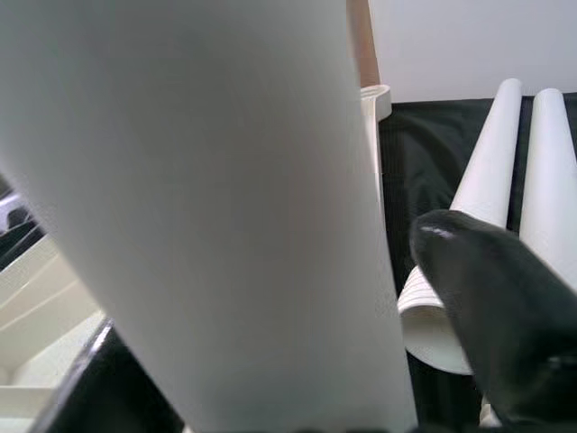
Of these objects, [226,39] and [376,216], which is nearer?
[226,39]

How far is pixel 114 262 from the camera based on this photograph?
0.055 m

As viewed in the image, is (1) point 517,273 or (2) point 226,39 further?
(1) point 517,273

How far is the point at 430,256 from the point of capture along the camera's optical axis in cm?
8.7

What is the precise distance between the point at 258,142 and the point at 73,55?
0.024m

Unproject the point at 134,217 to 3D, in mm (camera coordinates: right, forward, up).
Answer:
(-22, 52, -1)

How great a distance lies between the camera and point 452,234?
7.9 centimetres

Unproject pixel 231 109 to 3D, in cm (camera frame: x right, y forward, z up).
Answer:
(-0.7, 4.7, 1.3)

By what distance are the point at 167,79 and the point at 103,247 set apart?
0.027 m

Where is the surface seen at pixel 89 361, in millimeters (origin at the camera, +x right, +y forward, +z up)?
(-35, 63, -26)

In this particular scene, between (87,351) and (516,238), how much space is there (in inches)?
3.32

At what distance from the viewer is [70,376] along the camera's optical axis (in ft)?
0.202

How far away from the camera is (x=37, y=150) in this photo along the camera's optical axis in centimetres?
4.7

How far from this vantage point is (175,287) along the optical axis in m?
0.057

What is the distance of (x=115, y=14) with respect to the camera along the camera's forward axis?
1.61 inches

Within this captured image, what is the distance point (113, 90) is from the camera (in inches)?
1.76

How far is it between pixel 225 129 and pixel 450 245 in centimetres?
5.6

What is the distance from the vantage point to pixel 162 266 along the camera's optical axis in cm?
5.5

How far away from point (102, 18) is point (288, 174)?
0.029 meters

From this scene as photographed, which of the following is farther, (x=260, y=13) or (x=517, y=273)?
(x=517, y=273)
